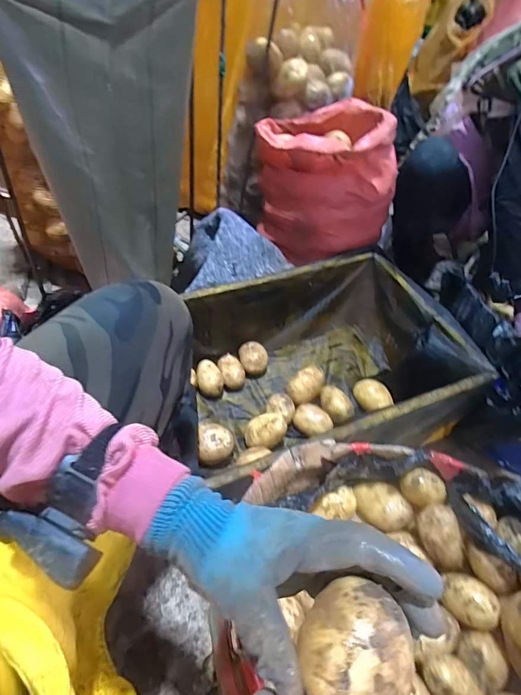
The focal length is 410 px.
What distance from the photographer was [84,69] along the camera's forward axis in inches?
25.98

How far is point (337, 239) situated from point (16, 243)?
0.997 m

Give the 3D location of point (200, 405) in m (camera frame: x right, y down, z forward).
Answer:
(-0.134, 0.129, 0.903)

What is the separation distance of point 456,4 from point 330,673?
7.073 ft

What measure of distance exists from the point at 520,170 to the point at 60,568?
0.996m

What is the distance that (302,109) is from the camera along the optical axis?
40.06 inches

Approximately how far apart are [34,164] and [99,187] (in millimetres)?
338

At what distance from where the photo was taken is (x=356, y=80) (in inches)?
43.91

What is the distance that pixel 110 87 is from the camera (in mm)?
697

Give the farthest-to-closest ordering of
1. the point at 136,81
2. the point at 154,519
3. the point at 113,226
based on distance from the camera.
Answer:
the point at 113,226 > the point at 136,81 > the point at 154,519

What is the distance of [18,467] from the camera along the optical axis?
0.274m

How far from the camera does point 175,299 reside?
0.459 meters

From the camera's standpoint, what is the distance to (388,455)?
58.7 centimetres

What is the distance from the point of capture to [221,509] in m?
0.278

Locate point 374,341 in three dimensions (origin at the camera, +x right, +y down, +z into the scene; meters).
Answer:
(0.281, -0.014, 0.999)

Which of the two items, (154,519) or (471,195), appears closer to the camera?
(154,519)

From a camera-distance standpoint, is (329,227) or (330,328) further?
(330,328)

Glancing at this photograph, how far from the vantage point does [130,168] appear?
31.00 inches

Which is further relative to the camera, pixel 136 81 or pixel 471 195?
pixel 471 195

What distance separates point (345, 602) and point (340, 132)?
939mm

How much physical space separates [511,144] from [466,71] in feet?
1.210

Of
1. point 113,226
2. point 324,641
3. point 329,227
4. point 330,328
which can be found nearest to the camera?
point 324,641

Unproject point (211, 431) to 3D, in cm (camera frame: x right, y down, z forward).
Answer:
(-9.5, 16.3, 78.8)
